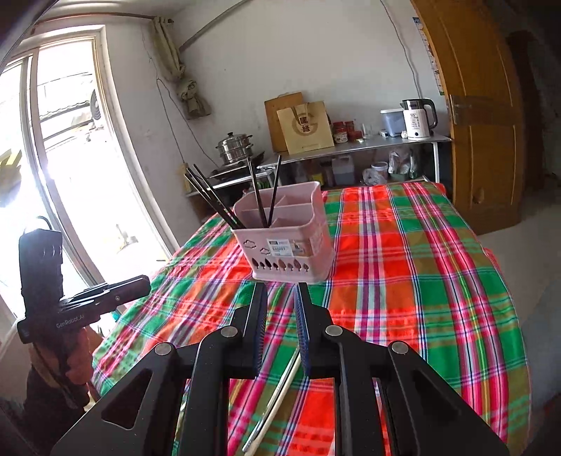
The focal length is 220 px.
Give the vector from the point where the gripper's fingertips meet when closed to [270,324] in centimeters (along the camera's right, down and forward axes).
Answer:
(-1.3, 9.4, 16.8)

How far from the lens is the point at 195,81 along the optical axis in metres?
1.454

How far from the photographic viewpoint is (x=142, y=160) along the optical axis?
119.3 centimetres

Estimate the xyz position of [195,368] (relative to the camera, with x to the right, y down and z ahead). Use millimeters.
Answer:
(-27, 43, 56)

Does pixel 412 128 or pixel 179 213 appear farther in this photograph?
pixel 179 213

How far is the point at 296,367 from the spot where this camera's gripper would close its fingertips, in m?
0.158

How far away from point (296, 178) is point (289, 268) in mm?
1312

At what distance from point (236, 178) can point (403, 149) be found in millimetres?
1160

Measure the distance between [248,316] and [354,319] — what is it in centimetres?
22.0

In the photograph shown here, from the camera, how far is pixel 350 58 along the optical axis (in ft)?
3.603

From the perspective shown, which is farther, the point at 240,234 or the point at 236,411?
the point at 240,234

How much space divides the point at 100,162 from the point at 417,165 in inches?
95.43

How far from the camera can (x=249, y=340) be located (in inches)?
2.96

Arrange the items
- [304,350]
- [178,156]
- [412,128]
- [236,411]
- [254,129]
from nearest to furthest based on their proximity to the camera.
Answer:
[304,350] → [236,411] → [412,128] → [178,156] → [254,129]

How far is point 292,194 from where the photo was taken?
0.381 meters

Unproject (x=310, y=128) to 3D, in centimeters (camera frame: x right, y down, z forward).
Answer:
(20.1, -68.3, 125.7)

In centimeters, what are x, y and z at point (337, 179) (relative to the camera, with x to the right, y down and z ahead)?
(43.1, -41.4, 150.9)

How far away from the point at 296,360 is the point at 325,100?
5.340 feet

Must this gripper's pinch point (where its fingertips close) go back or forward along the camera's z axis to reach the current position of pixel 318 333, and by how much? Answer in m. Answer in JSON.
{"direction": "back", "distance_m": 0.051}

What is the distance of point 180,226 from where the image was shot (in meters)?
1.505

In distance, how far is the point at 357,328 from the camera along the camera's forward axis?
0.247 m

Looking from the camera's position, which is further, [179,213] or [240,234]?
[179,213]

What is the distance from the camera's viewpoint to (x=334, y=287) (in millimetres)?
322

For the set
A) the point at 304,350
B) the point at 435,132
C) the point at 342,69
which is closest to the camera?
the point at 304,350

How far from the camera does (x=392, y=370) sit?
0.055 metres

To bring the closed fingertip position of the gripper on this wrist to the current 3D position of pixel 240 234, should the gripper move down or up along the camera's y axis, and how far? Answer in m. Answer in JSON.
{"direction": "up", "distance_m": 0.039}

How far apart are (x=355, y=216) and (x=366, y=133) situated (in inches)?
44.20
